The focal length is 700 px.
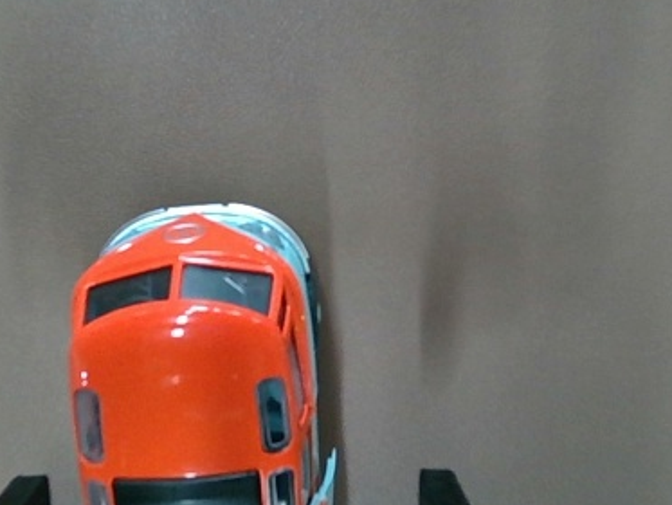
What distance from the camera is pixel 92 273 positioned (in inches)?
5.20

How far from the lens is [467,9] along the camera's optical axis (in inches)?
6.31

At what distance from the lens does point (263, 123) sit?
0.534ft

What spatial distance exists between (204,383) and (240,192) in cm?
5.7

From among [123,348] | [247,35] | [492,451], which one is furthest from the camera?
[492,451]

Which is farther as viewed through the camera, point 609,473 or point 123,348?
point 609,473

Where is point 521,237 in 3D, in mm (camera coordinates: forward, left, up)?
(172, -44, 4)

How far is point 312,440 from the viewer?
5.89 inches

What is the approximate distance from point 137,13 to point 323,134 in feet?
0.168

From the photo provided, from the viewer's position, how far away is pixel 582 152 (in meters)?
0.169

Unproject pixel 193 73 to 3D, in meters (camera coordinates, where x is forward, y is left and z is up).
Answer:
(0.159, 0.033, 0.042)

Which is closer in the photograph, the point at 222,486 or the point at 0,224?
the point at 222,486

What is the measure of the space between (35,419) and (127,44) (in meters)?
0.097

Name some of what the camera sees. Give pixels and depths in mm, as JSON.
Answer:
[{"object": "small orange toy bus", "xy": [199, 430], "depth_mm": 124}]

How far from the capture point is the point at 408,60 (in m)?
0.162

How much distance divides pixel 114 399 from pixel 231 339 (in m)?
0.024

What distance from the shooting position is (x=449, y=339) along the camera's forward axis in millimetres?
177

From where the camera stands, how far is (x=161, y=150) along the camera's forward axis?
163mm
